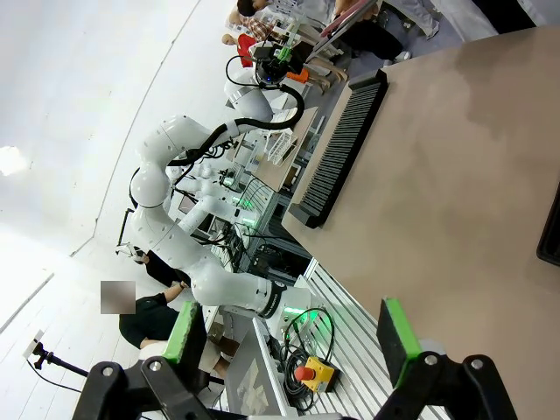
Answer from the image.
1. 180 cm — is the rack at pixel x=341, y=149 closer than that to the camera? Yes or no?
yes
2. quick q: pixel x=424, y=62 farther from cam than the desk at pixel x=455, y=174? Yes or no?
yes
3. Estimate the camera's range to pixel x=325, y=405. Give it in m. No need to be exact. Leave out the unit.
0.73
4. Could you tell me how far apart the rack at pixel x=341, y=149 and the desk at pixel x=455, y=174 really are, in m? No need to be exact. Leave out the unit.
0.43
